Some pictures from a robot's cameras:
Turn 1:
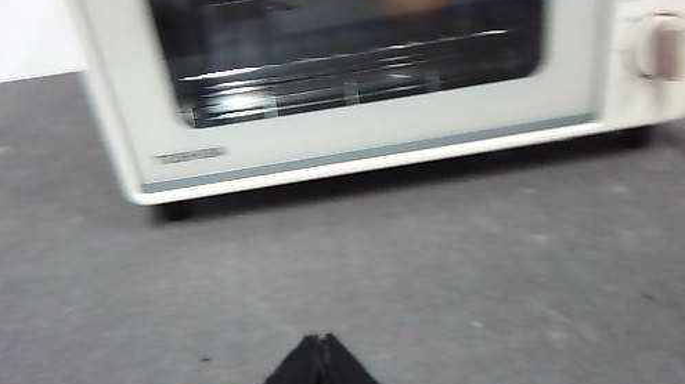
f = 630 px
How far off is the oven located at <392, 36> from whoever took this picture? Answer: About 35.9 centimetres.
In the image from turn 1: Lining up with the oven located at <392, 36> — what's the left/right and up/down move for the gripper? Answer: 4.1 centimetres to the right and 4.8 centimetres up.
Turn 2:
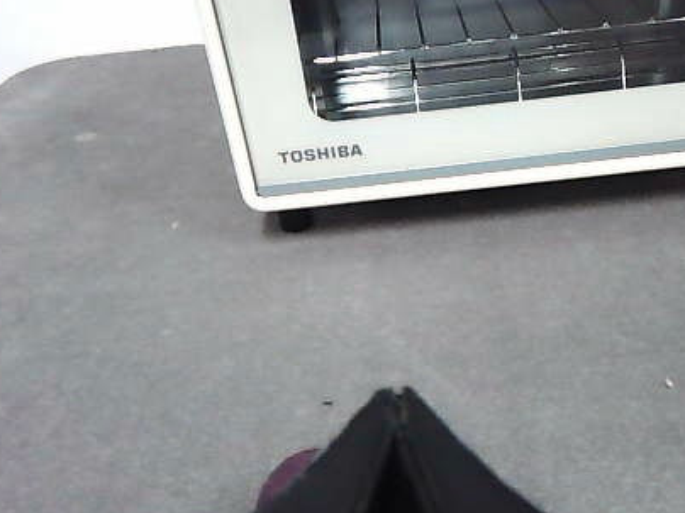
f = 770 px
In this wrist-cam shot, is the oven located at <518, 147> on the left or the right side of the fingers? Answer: Looks like right.
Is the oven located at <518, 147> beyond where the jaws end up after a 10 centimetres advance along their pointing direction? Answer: Yes
